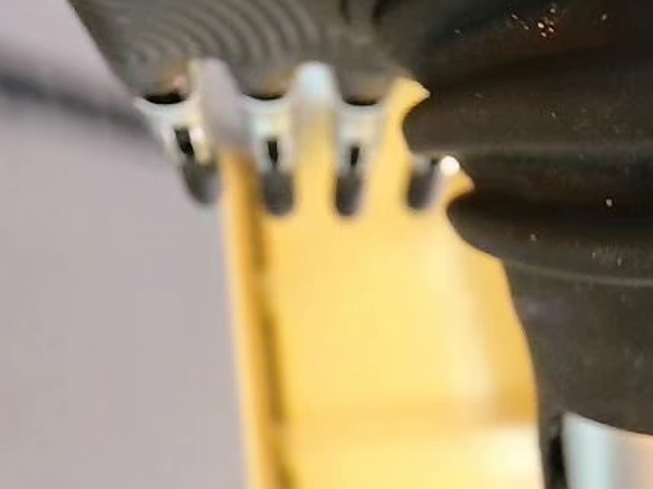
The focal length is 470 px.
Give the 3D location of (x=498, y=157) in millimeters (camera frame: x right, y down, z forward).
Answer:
(26, -13, 77)

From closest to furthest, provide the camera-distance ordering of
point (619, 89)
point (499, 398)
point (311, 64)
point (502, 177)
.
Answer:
1. point (619, 89)
2. point (502, 177)
3. point (311, 64)
4. point (499, 398)

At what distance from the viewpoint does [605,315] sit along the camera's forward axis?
0.256 feet

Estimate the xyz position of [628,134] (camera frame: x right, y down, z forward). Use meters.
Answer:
(0.035, -0.012, 0.059)

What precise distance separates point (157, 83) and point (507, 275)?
9.0 cm

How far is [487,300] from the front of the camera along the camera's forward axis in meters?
0.207

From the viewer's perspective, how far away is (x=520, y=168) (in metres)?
0.076

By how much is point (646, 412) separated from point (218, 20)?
0.103 m

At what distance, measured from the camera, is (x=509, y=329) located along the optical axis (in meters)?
0.202

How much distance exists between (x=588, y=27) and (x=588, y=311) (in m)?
0.042

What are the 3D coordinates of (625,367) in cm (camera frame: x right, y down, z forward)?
(4.9, 2.0, 7.9)

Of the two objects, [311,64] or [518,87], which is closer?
[518,87]

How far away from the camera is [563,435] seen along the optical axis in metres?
0.100

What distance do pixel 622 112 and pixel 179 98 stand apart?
0.331 ft

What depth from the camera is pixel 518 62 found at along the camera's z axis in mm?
68

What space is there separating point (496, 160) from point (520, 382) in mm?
150

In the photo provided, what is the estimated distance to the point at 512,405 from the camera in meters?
0.197

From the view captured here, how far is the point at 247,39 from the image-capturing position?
101 mm

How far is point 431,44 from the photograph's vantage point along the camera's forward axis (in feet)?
0.254

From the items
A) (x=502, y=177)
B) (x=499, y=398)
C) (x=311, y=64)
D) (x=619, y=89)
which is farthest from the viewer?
(x=499, y=398)

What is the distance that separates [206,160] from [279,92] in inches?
1.56

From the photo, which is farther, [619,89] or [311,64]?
[311,64]
